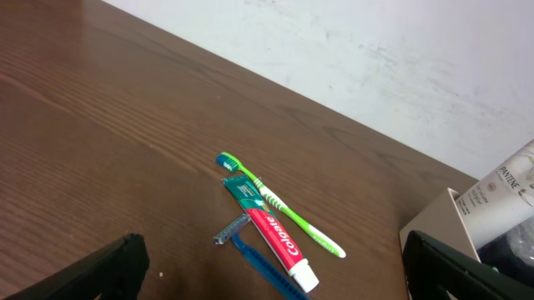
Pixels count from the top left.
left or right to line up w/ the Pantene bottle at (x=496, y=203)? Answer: right
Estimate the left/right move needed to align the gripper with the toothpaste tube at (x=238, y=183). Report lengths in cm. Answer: left: 3.5 cm
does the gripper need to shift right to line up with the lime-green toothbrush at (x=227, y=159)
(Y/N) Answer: N
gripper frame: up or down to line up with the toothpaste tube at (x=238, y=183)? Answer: down
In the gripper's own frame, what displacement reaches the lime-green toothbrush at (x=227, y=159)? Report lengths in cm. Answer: left: 5.1 cm, then down: 8.6 cm, then forward: 22.6 cm
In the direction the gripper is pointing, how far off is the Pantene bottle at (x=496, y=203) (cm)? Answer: 13.4 cm
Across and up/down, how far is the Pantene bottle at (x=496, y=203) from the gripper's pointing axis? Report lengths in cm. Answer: right: 21.4 cm, then down: 8.4 cm
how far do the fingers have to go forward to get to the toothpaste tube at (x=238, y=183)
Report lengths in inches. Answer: 7.5 in
